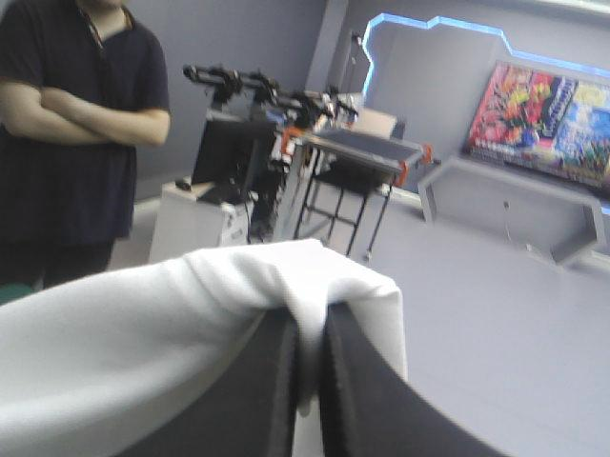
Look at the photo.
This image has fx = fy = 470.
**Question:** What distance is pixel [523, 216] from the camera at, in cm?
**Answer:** Close to 291.3 cm.

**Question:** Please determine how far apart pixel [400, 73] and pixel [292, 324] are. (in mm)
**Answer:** Roughly 3442 mm.

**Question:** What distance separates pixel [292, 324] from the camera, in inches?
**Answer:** About 4.0 in.

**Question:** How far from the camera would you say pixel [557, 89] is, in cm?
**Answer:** Its depth is about 286.3 cm.

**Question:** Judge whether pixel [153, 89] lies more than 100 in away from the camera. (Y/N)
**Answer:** N.

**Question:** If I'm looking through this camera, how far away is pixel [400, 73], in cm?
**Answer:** I'd say 333.5 cm.

